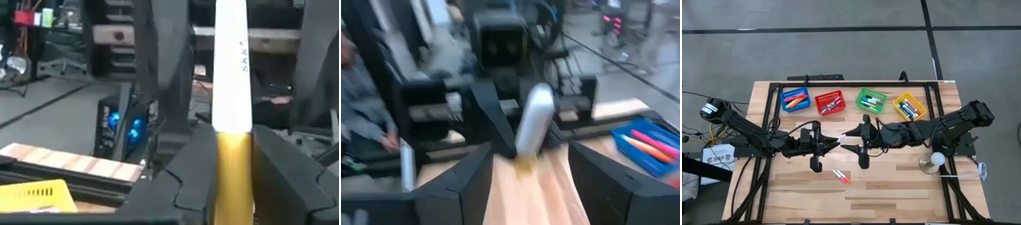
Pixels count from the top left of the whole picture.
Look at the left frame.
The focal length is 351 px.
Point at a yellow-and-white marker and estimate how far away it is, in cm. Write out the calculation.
Pixel: (230, 144)
Edges: (214, 129), (251, 128)
Size in the image = √((251 - 214)² + (129 - 128)²) = 37 px
Actual size ≈ 1.1 cm
Distance = focal length · actual size / size in the image = 351 · 1.1 / 37 = 10.4 cm
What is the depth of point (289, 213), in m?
0.070
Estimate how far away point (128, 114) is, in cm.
208.8
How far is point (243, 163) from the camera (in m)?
0.095
